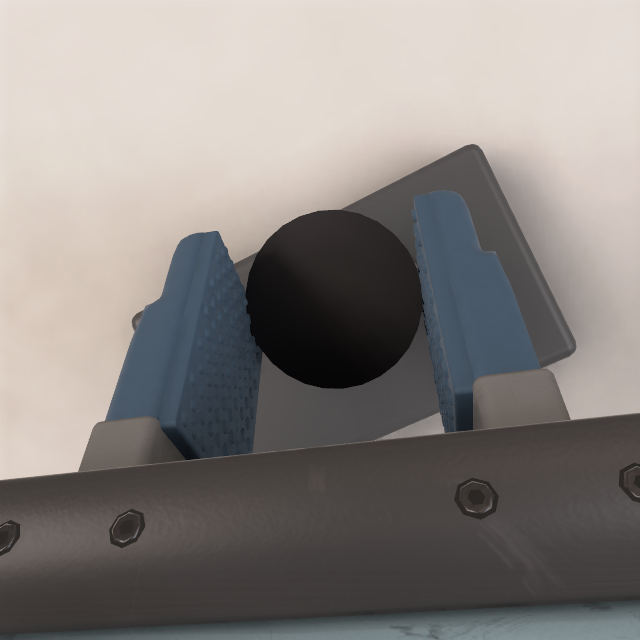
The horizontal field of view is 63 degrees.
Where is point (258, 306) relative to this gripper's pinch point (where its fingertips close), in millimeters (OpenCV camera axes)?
(-18, 8, 2)

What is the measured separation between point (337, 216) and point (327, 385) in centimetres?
4.2

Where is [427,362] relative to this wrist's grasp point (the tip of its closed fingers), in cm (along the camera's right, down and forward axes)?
(3.9, 2.8, 7.2)

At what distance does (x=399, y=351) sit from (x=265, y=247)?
0.042 metres

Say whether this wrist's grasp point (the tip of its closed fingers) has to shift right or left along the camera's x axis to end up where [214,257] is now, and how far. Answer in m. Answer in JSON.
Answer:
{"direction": "left", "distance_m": 0.025}

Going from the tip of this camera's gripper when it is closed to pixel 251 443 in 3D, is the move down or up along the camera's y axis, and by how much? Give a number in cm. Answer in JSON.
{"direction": "down", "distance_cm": 4.0}

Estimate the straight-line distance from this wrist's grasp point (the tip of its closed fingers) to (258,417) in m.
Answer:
0.102

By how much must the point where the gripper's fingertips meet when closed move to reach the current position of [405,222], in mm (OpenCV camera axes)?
(31, -26, 72)

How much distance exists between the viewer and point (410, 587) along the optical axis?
55 millimetres

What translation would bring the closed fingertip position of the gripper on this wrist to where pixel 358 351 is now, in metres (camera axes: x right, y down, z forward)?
(0.007, 0.019, -0.002)

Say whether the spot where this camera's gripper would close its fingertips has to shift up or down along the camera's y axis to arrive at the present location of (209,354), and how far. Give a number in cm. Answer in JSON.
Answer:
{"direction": "down", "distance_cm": 1.8}

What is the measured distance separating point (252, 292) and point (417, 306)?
0.041m

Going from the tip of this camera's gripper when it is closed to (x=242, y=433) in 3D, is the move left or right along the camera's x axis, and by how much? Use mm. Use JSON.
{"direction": "left", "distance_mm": 19}

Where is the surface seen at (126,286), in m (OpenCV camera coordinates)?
(-0.093, -0.016, 0.253)

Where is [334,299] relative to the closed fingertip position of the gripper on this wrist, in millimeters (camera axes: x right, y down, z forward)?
(1, 6, -2)

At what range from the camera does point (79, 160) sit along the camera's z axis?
255 mm

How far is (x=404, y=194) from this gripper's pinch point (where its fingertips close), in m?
0.086

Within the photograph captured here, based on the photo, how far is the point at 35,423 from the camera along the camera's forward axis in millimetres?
263

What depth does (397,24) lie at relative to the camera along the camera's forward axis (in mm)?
230

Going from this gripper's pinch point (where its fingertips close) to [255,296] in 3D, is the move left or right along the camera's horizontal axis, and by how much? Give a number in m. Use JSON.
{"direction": "left", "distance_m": 0.019}
